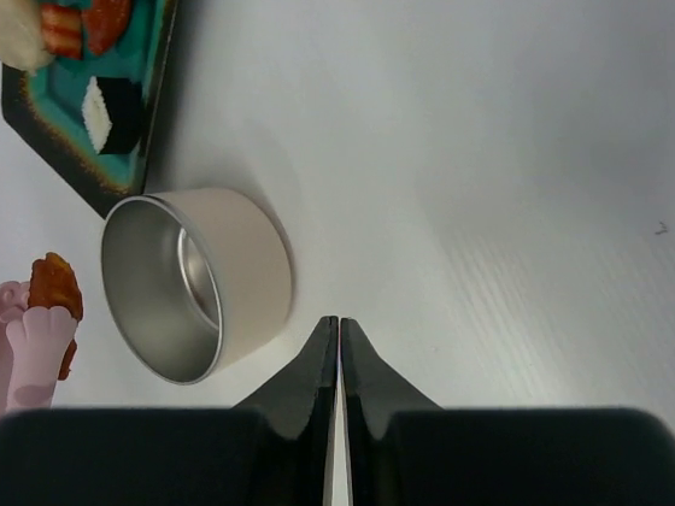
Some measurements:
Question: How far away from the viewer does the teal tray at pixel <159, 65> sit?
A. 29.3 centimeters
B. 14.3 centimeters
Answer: A

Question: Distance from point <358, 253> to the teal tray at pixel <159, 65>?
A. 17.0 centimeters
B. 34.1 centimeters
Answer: A

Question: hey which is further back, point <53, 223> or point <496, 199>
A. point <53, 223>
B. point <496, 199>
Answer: A

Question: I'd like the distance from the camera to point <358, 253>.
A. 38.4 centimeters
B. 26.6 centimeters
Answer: B

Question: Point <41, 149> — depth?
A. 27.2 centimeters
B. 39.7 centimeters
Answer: B

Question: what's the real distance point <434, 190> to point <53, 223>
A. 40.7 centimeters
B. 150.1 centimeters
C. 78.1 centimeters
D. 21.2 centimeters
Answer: A

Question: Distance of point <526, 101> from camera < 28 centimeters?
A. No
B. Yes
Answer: B

